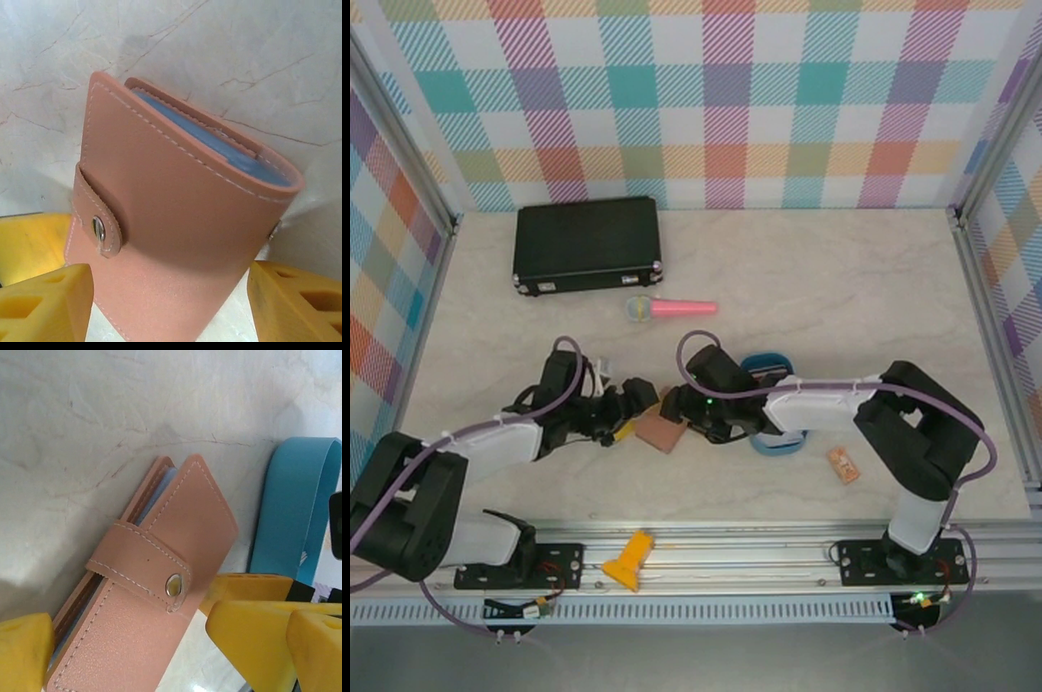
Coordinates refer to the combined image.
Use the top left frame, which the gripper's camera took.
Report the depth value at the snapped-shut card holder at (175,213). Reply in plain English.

The camera is separated from the snapped-shut card holder at (175,213) by 0.085 meters.

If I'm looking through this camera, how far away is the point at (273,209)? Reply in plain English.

The range from the camera to the point at (273,209) is 0.071 meters.

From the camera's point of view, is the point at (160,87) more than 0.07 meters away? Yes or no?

yes

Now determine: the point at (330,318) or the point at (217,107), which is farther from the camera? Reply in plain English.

Looking at the point at (330,318) and the point at (217,107), the one further back is the point at (217,107).

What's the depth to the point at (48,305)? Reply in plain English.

The depth of the point at (48,305) is 0.064 meters.

